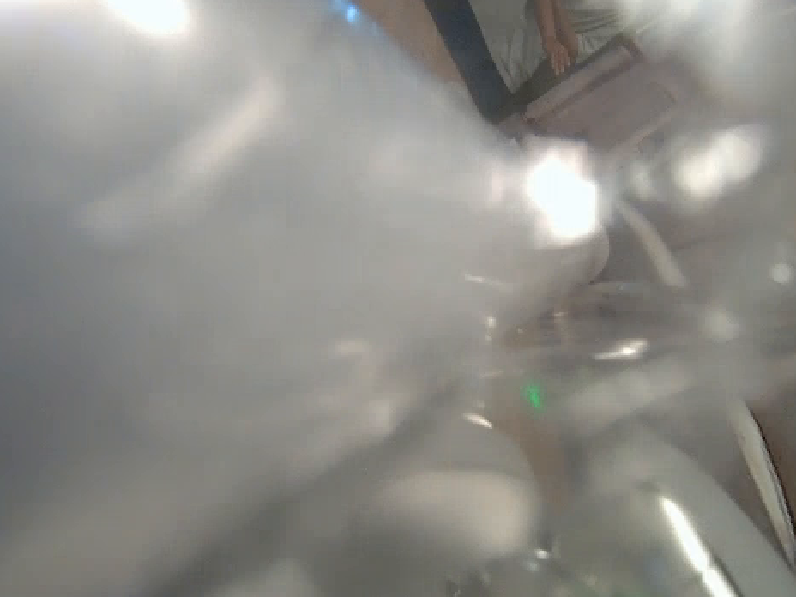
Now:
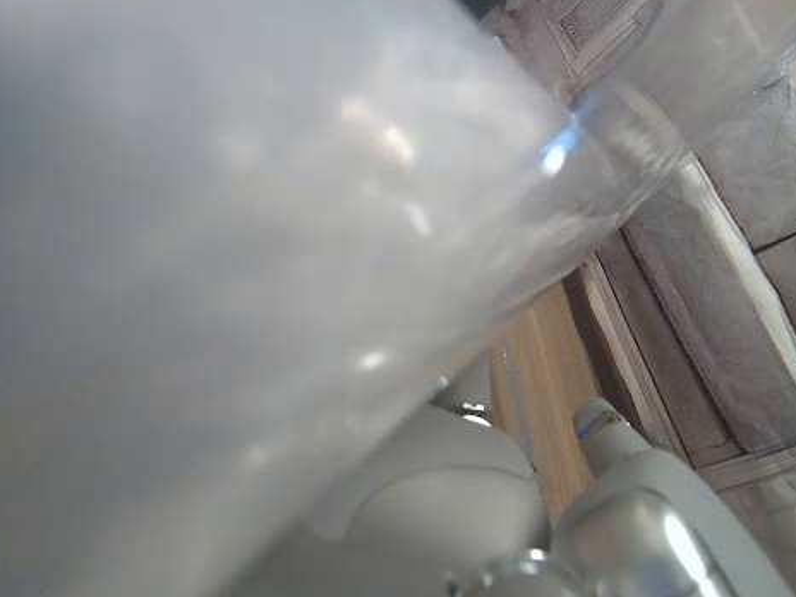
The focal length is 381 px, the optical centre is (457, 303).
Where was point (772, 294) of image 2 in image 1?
[754, 427]
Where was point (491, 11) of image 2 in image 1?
[509, 117]
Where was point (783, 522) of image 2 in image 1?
out of view
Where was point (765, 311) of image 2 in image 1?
[747, 444]
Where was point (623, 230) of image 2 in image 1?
hidden
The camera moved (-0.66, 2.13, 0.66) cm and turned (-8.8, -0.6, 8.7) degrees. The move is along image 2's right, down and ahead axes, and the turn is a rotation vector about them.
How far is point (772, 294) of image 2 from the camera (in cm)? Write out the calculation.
Match in image 1: (754, 427)
Lens distortion: small, but non-square pixels can throw off triangulation
Estimated depth ≈ 45.1 cm
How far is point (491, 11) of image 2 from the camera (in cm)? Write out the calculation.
Match in image 1: (509, 117)
Lens distortion: small, but non-square pixels can throw off triangulation
Estimated depth ≈ 95.2 cm
